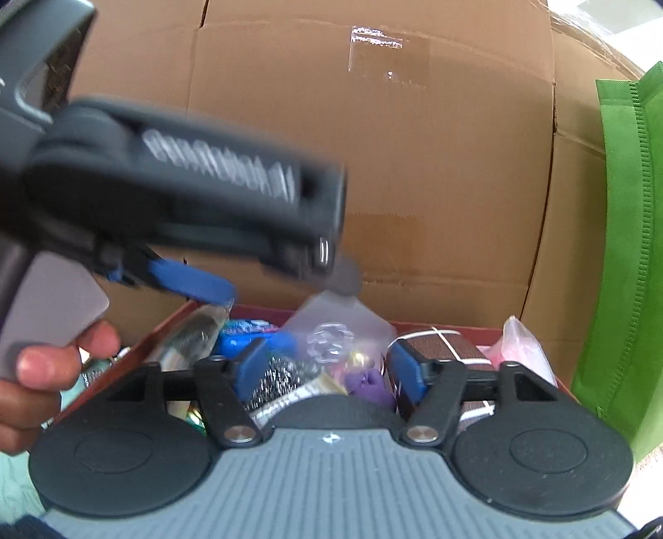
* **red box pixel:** x=481, y=336
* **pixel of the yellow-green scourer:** Can't see any yellow-green scourer
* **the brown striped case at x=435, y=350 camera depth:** 19.5 cm
